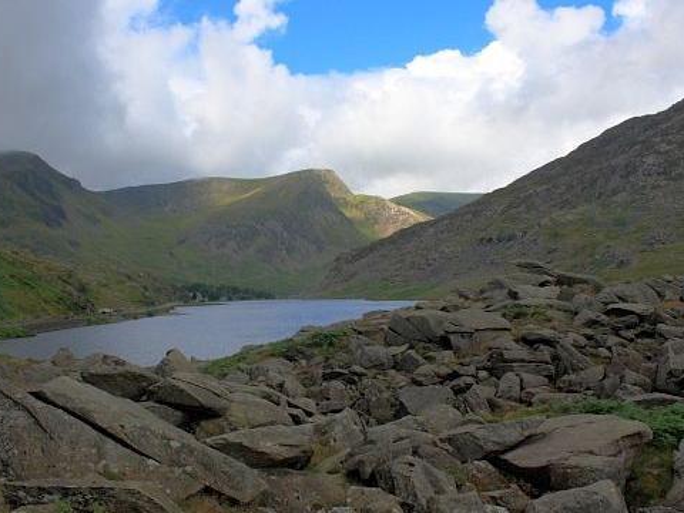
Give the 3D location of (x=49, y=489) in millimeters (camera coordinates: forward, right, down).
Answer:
(14599, -6218, 4951)

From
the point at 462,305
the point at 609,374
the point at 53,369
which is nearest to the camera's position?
the point at 53,369

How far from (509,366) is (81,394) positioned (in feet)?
86.0

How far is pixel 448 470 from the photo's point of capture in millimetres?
19953

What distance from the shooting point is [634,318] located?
1770 inches

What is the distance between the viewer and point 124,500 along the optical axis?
48.4ft

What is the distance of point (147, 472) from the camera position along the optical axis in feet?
53.9

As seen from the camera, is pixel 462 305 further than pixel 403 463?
Yes

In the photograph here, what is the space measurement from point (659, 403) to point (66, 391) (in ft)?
76.8

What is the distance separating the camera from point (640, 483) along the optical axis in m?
20.1

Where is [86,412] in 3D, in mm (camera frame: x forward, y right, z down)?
(17182, -6382, 3897)

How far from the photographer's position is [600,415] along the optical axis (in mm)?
23507

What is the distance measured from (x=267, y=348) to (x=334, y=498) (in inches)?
1487

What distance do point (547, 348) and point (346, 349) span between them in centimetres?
1385

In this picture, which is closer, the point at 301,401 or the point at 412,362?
the point at 301,401

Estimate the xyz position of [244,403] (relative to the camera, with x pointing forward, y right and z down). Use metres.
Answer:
(22.98, -3.24, 4.89)

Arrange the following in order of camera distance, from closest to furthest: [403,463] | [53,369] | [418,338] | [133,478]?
[133,478] < [403,463] < [53,369] < [418,338]

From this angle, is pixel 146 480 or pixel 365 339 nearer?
pixel 146 480

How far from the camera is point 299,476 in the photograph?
1916cm

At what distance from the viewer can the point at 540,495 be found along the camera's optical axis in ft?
64.6

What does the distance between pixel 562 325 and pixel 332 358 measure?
15133 millimetres

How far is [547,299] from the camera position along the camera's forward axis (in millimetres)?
51423

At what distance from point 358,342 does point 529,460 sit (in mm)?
27322
